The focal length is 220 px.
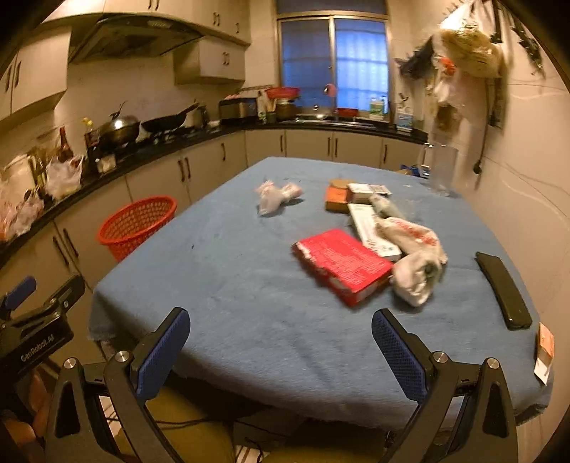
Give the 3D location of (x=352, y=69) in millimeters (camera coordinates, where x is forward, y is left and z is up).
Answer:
(1557, -705, 1750)

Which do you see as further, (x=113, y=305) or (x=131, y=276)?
(x=131, y=276)

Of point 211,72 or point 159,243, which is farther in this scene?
point 211,72

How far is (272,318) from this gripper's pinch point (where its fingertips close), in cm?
9.3

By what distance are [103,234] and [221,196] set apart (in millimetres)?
304

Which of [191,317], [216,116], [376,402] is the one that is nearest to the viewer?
[376,402]

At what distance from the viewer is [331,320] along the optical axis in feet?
0.689

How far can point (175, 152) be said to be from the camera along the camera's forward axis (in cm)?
101.6

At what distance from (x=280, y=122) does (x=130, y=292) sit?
5.650 feet

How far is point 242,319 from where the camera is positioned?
213 millimetres

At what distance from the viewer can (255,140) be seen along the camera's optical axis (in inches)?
64.35

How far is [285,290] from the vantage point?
0.248 meters

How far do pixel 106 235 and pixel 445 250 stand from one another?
70.9cm

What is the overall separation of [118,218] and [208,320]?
44.4cm

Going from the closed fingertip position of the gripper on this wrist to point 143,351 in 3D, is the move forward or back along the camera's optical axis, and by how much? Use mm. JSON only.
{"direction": "back", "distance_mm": 64}

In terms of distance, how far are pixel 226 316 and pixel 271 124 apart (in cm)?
167.5

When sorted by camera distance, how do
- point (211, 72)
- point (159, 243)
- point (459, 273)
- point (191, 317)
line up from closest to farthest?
point (191, 317) < point (459, 273) < point (159, 243) < point (211, 72)

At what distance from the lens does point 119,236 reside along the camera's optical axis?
1.488ft

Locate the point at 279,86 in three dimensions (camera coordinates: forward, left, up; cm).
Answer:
(179.8, 2.1, 162.3)

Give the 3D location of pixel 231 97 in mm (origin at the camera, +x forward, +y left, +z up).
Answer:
(1485, 411, 1236)

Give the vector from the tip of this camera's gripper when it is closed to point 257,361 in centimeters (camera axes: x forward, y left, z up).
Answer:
(4.5, 2.2, -6.5)

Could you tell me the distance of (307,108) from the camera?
6.086ft

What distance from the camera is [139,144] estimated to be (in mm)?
1001

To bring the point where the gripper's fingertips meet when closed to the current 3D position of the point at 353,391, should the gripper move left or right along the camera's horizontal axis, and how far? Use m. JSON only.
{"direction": "right", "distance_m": 0.059}

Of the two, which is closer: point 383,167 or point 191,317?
point 191,317

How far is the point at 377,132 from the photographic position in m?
1.304

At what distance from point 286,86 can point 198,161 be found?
141.1 centimetres
